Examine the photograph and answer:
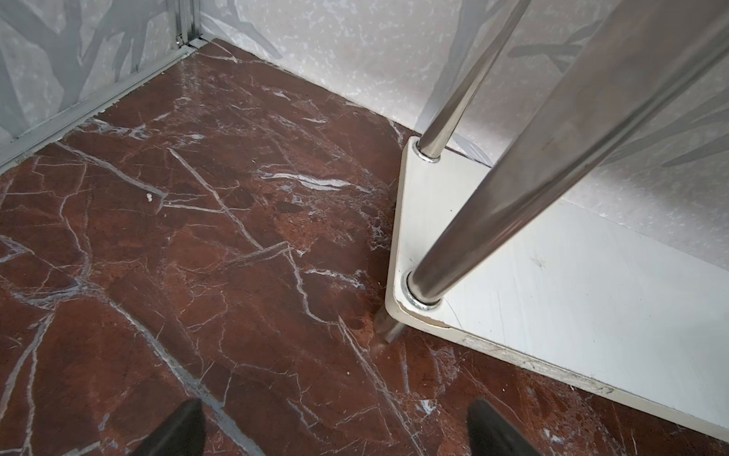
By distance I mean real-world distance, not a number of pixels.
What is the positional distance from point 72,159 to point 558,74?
0.559 meters

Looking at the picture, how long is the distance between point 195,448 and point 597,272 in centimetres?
34.6

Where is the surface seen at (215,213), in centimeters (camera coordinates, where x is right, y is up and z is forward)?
(-13.5, 1.2, 26.9)

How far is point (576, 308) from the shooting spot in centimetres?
26.5

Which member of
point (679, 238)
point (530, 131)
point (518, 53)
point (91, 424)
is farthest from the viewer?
point (679, 238)

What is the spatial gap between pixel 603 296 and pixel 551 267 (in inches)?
2.00

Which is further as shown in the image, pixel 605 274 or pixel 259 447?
pixel 605 274

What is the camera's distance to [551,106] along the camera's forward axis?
127mm

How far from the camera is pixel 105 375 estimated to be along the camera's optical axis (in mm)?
173

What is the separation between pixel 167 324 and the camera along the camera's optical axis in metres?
0.202

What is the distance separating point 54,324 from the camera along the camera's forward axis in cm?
17.8

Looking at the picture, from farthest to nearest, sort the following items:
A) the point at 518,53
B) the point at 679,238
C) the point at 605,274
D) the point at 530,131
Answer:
the point at 679,238
the point at 518,53
the point at 605,274
the point at 530,131

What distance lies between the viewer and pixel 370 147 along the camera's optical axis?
41.5cm

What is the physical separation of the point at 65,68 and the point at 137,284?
285 mm

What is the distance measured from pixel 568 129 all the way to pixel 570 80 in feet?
0.052

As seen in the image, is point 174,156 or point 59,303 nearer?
point 59,303

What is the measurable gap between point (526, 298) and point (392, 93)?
35.4cm

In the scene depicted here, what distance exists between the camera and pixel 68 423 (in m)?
0.154

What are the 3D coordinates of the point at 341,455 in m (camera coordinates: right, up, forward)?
(-0.016, -0.139, 0.196)

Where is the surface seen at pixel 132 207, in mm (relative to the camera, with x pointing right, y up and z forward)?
(-194, 16, 244)

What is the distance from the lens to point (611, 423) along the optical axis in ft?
0.955

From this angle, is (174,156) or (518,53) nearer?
(174,156)

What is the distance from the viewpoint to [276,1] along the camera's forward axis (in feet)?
1.439
